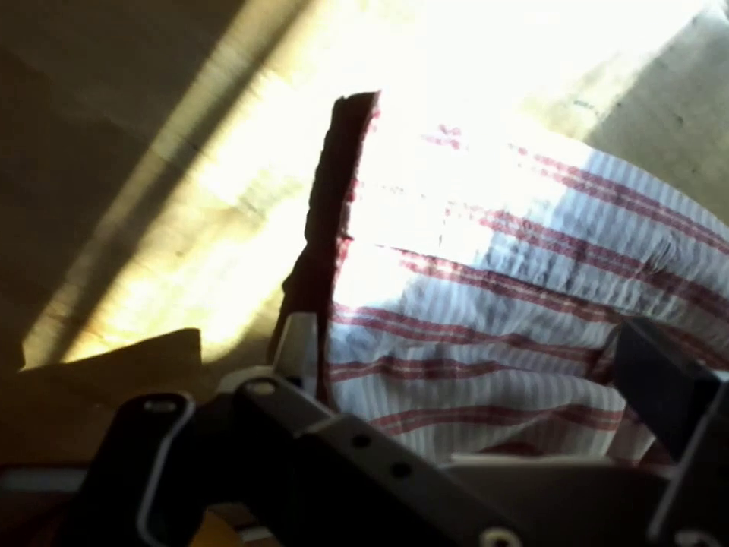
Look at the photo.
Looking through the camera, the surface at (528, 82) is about 22.1 centimeters away.
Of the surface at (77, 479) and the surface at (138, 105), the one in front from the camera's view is the surface at (138, 105).
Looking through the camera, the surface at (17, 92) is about 19.5 centimeters away.
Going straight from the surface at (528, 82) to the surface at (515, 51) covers 1.3 centimeters.
